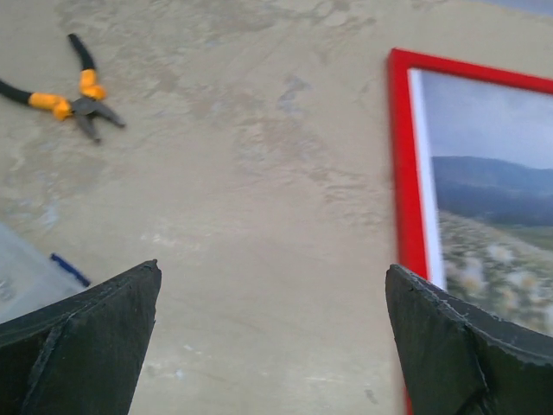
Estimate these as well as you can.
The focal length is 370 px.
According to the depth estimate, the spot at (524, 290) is 33.6 cm from the camera.
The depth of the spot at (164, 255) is 31.4 cm.
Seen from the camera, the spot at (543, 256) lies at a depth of 35.5 cm.
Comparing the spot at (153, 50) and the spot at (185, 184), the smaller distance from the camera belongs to the spot at (185, 184).
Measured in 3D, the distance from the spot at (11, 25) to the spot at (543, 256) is 60.5 cm.
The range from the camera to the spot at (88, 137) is 35.8 cm.
